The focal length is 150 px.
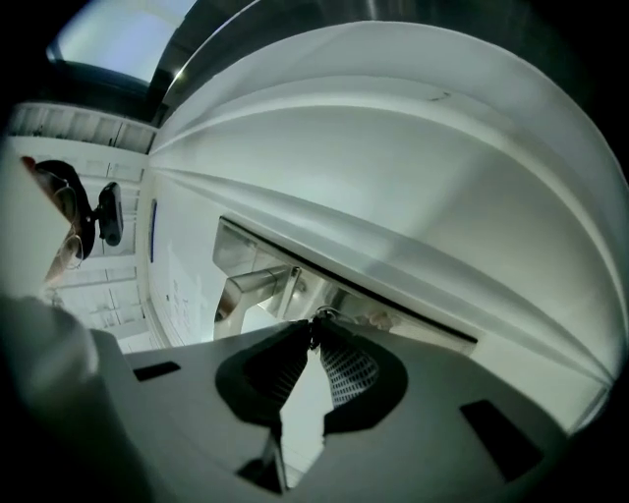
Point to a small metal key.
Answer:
(314, 334)

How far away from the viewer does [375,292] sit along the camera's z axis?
4.31 inches

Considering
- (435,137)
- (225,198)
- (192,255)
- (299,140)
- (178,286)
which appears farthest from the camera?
(178,286)

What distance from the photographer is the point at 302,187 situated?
0.306ft

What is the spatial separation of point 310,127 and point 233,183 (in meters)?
0.094

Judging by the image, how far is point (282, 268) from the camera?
13.9cm

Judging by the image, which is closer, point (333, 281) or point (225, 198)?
point (333, 281)

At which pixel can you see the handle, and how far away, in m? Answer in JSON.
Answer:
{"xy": [258, 286], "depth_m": 0.118}

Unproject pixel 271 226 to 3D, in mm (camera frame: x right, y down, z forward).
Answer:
(-35, -19, 116)

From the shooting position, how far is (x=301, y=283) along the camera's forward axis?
0.424 feet

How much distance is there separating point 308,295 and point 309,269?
0.075 feet

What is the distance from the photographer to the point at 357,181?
0.074 metres

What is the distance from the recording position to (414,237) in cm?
6.9

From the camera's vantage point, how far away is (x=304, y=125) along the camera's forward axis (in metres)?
0.077

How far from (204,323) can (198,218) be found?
21.3cm

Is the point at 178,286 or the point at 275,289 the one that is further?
the point at 178,286

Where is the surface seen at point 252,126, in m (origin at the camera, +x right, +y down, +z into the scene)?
(-0.052, -0.103, 0.096)

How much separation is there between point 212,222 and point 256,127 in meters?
0.167

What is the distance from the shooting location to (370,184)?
0.234 ft
